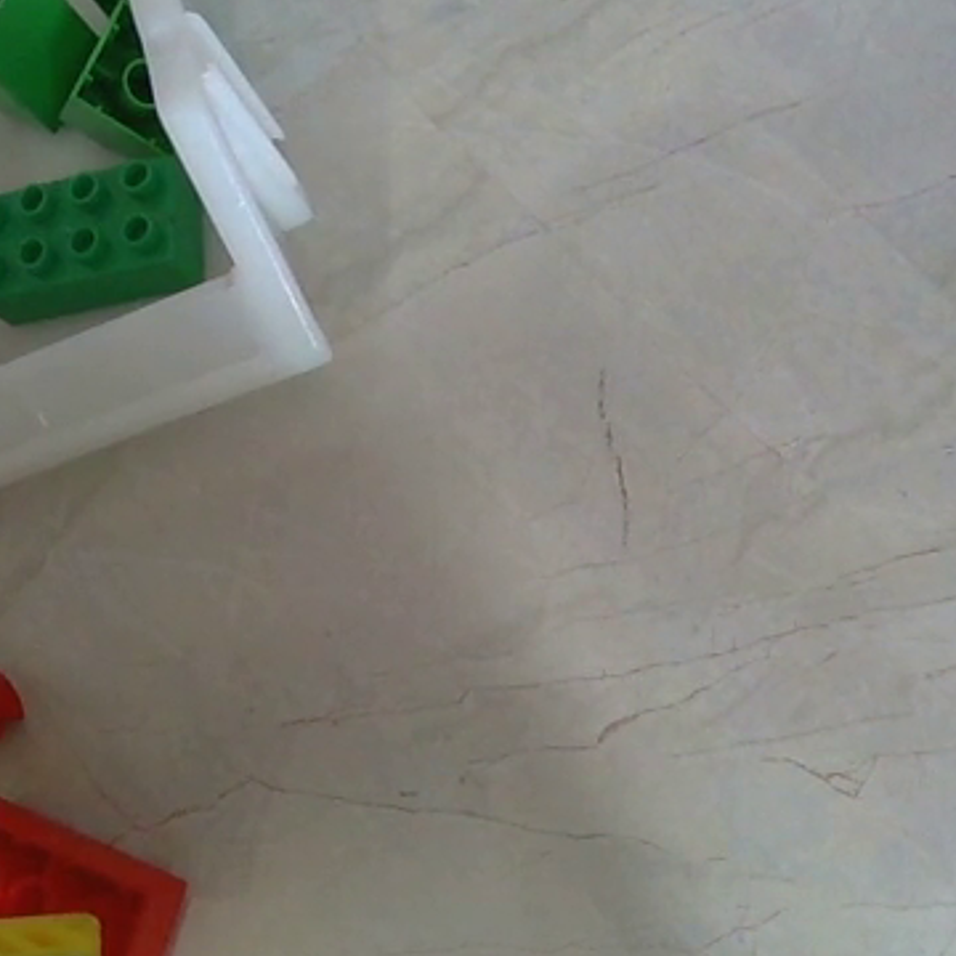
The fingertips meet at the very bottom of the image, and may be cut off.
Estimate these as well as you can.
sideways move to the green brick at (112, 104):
left by 9 centimetres
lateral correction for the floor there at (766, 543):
right
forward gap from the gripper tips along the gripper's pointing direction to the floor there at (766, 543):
15 centimetres
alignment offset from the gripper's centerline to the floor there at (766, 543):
right by 7 centimetres / down by 4 centimetres
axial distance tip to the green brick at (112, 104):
24 centimetres
